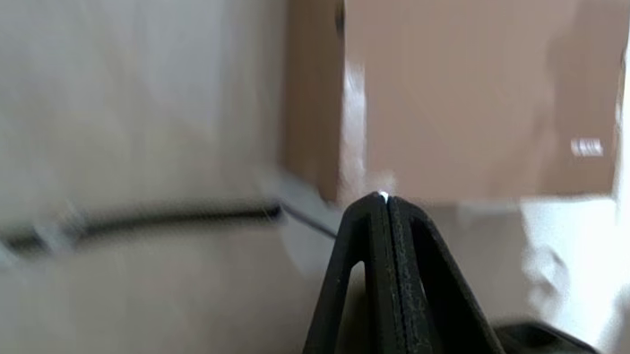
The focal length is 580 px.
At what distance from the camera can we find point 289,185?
2.183ft

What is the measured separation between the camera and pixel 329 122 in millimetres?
553

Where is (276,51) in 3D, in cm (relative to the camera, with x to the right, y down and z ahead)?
(-4.1, -12.9, 62.2)

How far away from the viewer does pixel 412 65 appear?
54.8 cm

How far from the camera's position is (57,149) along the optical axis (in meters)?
0.575

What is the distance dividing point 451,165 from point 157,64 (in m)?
0.305

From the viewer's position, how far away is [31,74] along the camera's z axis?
556 mm

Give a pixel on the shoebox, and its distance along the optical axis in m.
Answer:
[477,46], 0.574 m

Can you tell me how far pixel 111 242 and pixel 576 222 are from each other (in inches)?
26.19

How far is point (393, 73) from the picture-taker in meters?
0.541

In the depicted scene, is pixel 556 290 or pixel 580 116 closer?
pixel 580 116

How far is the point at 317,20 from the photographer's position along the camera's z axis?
0.571 meters

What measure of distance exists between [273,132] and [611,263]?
0.623m

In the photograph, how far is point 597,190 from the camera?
2.115ft

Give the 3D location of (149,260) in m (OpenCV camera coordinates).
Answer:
(-0.182, 0.091, 0.630)

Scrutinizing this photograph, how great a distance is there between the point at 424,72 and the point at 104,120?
12.32 inches
